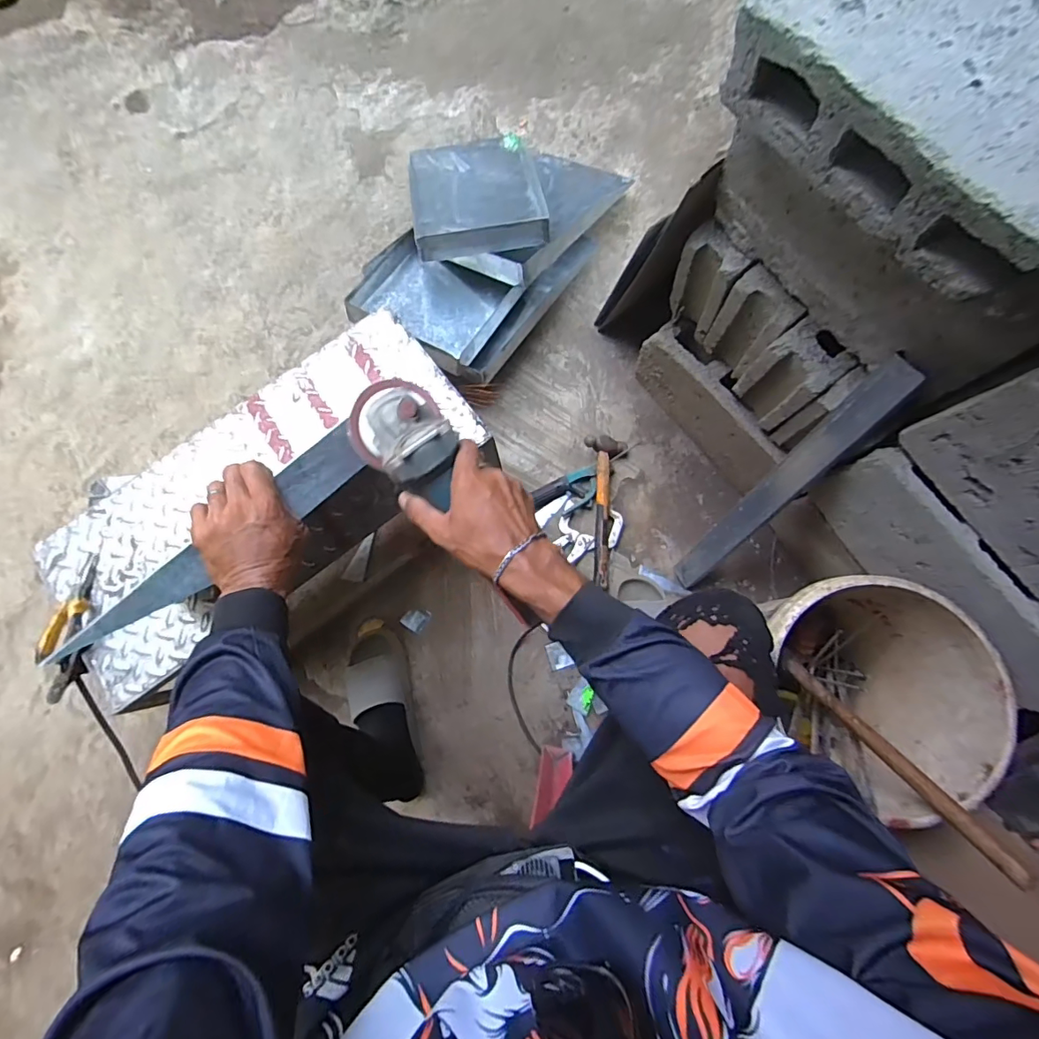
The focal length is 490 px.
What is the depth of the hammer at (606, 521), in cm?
101.5
